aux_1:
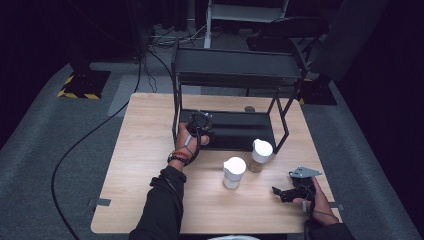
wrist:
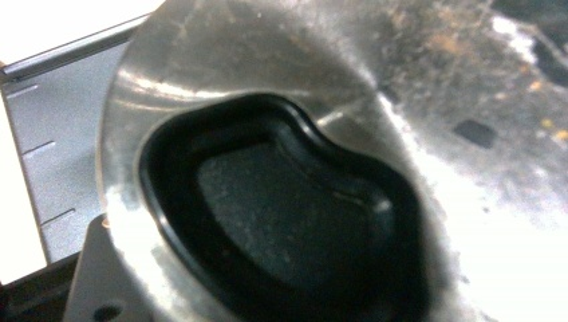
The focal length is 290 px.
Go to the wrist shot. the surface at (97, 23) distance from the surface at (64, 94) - 6cm
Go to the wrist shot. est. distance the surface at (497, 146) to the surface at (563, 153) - 4cm
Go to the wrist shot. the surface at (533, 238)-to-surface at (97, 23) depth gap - 7cm
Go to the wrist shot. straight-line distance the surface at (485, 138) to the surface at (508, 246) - 7cm
